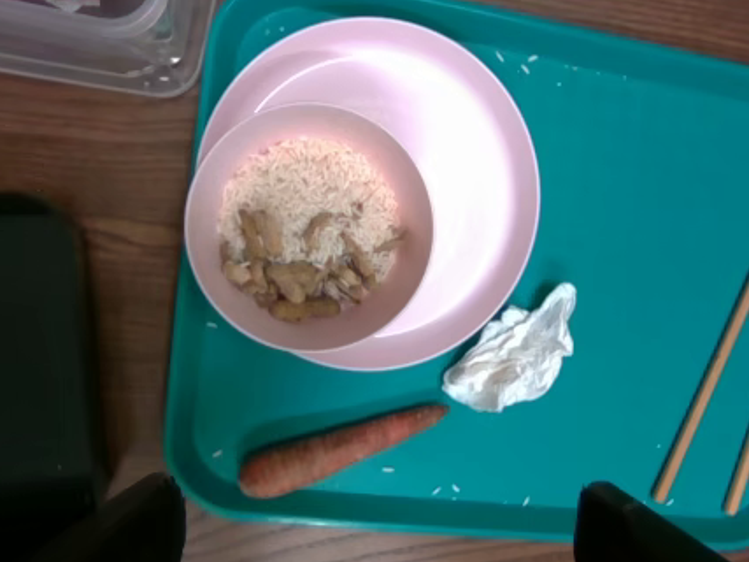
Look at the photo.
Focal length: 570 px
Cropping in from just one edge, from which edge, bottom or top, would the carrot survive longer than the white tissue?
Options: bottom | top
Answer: top
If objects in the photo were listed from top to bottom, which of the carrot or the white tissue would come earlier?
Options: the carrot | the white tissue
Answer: the white tissue
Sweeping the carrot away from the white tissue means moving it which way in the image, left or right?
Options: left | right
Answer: left
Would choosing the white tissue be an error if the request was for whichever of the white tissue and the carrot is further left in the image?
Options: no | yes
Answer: yes
